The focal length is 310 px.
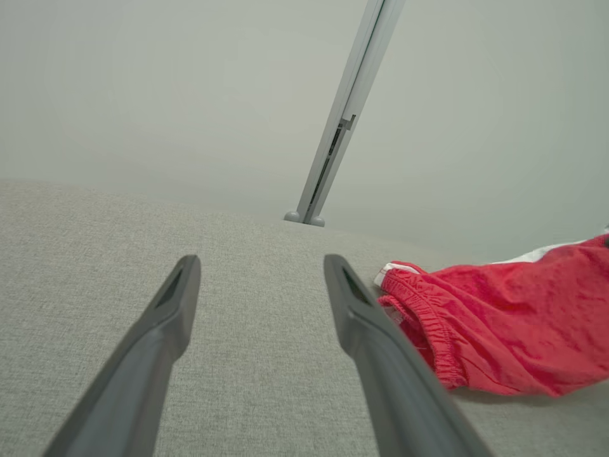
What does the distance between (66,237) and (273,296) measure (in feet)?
0.687

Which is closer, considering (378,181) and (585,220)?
(378,181)

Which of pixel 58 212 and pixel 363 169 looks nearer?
pixel 58 212

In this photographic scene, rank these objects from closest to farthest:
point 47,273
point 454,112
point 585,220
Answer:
point 47,273
point 454,112
point 585,220

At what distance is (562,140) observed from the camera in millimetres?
889

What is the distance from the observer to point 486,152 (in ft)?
2.823

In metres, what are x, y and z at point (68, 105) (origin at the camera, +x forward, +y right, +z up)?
(0.604, -0.500, 0.263)

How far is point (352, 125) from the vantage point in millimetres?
755

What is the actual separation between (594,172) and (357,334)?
4.011 feet

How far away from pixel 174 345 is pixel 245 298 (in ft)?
0.665

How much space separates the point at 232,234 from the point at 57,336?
0.706 feet

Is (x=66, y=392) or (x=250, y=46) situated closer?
(x=66, y=392)

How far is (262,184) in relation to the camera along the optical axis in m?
0.783

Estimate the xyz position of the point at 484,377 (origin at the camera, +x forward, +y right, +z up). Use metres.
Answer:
(0.252, 0.141, -0.118)

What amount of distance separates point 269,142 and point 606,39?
0.824 m

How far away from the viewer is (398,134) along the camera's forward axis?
788 millimetres

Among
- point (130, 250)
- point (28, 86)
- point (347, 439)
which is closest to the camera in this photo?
point (347, 439)

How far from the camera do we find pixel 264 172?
769 millimetres

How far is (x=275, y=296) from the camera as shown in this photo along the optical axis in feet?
0.950

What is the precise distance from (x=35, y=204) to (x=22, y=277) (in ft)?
0.477

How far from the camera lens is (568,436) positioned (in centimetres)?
26.2

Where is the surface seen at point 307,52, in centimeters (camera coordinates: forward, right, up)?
(66.1, 0.4, 36.6)

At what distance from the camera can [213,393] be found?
190 millimetres
